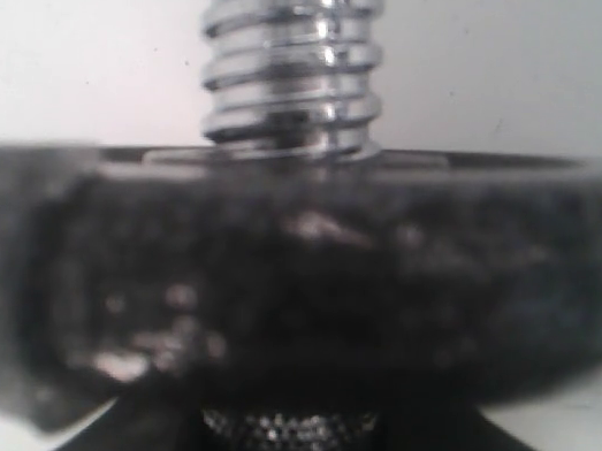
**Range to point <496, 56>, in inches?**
approximately 4.2 inches

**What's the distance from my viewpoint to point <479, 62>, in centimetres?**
approximately 10.7 centimetres

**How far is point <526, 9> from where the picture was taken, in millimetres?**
approximately 103 millimetres

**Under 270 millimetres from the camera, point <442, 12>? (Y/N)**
Y

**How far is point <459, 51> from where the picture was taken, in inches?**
approximately 4.2 inches

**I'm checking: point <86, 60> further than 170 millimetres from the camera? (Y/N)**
N

